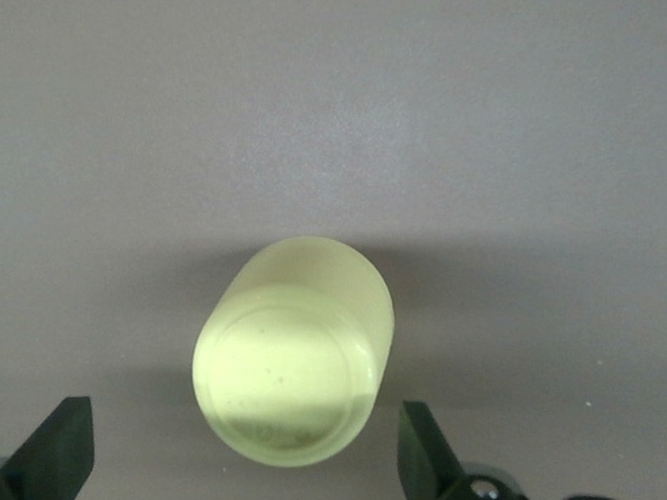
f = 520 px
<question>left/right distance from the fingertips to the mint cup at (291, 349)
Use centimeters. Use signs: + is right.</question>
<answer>1.3</answer>
